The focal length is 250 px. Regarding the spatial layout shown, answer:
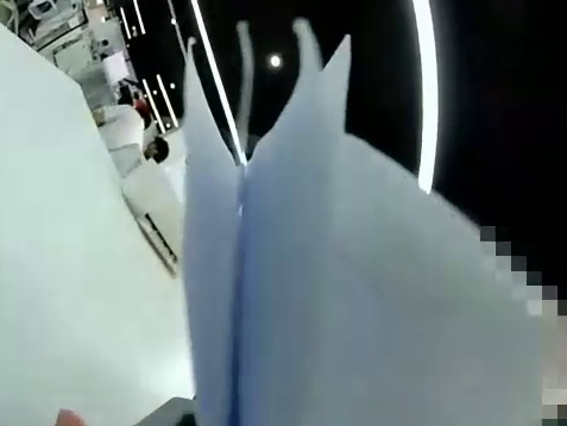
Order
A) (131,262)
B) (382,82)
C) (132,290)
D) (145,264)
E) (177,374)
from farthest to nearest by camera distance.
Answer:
(382,82) → (145,264) → (131,262) → (132,290) → (177,374)

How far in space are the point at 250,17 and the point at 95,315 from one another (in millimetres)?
3576

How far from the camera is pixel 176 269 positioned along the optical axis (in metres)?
0.878

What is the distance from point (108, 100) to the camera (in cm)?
165.8

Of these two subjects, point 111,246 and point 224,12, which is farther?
point 224,12

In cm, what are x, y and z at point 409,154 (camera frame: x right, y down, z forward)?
(124.8, -59.2, 221.8)

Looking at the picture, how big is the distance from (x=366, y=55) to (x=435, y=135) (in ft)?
3.325

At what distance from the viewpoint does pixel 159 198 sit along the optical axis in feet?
2.283

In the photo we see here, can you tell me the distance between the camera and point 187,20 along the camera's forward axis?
3.450 meters

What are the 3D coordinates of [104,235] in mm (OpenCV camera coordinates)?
(-231, 26, 263)

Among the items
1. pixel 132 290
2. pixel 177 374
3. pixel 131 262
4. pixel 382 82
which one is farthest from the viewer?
pixel 382 82

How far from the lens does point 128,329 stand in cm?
17.4

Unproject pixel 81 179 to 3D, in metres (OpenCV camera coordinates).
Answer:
(-0.288, -0.053, 0.271)

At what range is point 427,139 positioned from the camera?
1682 mm

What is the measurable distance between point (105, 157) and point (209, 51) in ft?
12.481

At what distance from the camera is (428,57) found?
51.16 inches

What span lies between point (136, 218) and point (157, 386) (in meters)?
0.658

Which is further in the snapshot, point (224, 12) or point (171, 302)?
point (224, 12)

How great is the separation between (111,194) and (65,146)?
0.232m

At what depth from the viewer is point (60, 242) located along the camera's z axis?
0.432ft

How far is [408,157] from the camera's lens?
224.8cm

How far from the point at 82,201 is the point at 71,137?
0.548ft

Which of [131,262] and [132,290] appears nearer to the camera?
[132,290]
